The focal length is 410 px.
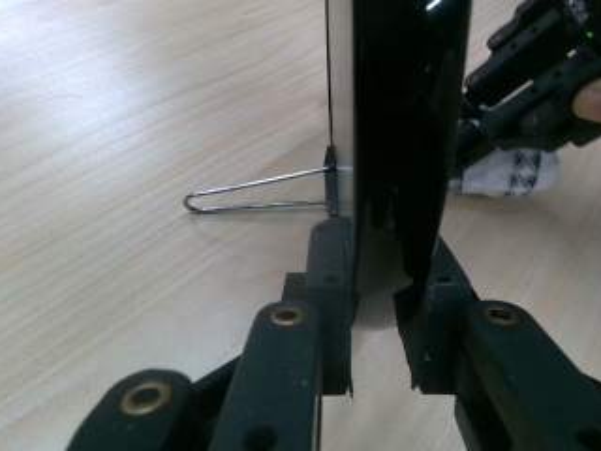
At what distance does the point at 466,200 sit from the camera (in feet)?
0.77

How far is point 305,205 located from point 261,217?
0.02 m

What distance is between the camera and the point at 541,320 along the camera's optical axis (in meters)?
0.19

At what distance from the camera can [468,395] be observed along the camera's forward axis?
0.236 ft

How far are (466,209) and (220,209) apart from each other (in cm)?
13.7

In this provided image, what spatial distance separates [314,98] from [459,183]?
11.3 centimetres

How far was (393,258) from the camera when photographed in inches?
2.82

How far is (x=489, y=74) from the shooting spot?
7.80 inches

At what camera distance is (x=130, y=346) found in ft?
0.54

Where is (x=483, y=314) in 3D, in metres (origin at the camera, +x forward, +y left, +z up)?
(0.070, -0.033, -0.016)

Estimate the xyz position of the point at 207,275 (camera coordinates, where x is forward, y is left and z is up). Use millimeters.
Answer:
(187, 41, -22)

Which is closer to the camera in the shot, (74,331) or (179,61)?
(74,331)

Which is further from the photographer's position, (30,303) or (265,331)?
(30,303)

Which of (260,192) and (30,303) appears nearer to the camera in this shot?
(30,303)

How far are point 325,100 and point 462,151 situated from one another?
10.9 centimetres

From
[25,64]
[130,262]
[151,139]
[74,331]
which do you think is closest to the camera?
[74,331]

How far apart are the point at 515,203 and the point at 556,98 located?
3.64 inches

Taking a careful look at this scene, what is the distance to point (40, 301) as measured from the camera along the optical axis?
17.2 centimetres

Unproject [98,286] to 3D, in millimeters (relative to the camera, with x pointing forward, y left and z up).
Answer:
(178, 85, -26)

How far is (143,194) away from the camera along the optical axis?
0.21m

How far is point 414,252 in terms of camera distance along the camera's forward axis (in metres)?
0.07

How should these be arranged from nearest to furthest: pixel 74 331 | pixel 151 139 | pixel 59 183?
pixel 74 331 → pixel 59 183 → pixel 151 139
